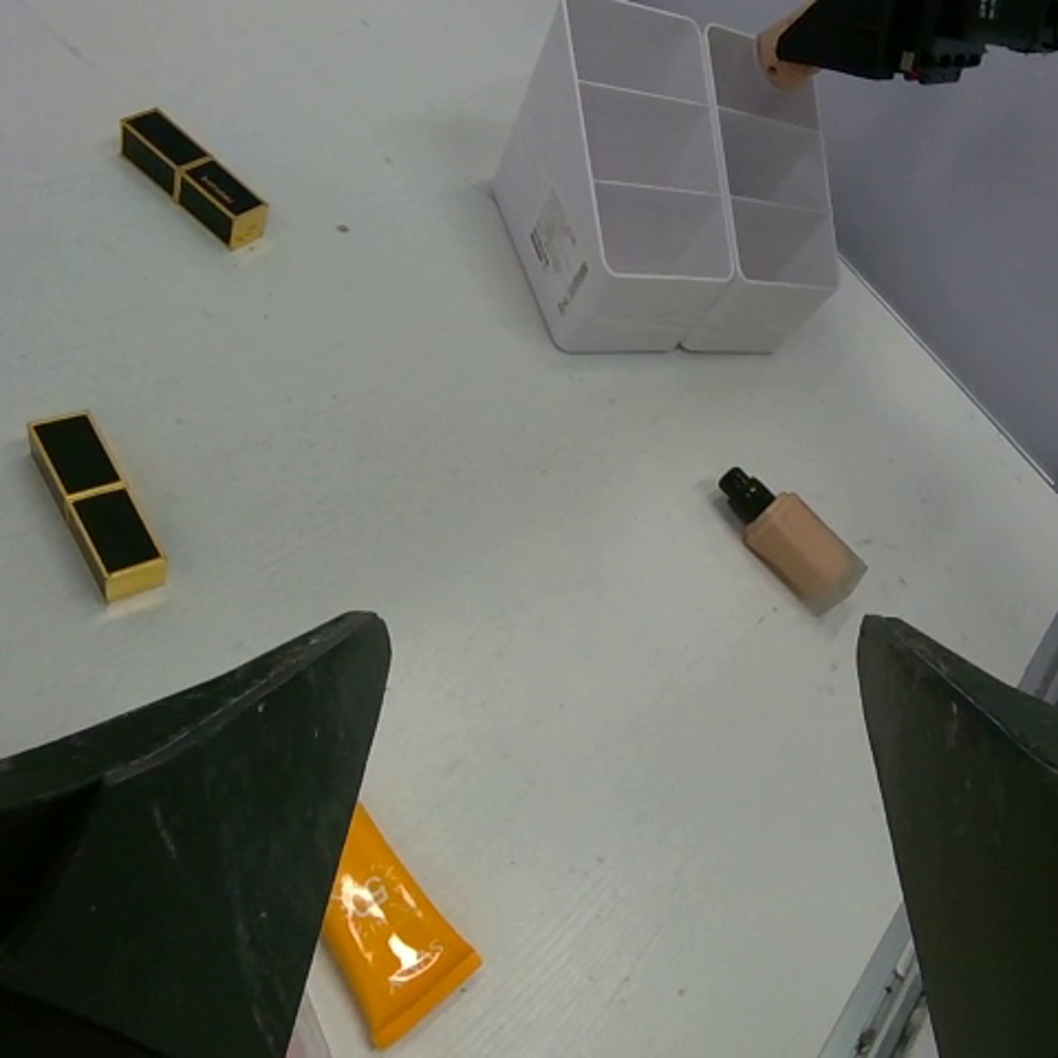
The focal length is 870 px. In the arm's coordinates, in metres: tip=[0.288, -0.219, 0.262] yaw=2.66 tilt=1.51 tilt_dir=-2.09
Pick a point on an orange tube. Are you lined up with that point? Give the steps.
Orange tube: pixel (404, 957)
Spot straight below the gripper: (340, 908)
Gap right in the image ≈ 0.024 m
Gap up in the image ≈ -0.017 m
Image right, in the arm's axes = (cos(yaw), sin(yaw)) = (cos(2.66), sin(2.66)) = (-0.886, 0.463)
Image up, in the arm's axes = (-sin(yaw), cos(yaw)) = (-0.463, -0.886)
Move = gap right * image right + gap up * image up = 0.024 * (-0.886, 0.463) + (-0.017) * (-0.463, -0.886) = (-0.013, 0.026) m
Goal = tip + move = (0.288, -0.219) + (-0.013, 0.026) = (0.275, -0.193) m
Length of the move = sqrt((-0.013)^2 + 0.026^2) = 0.029 m
Lined up (within 0.02 m)? 0.029 >= 0.02, so no
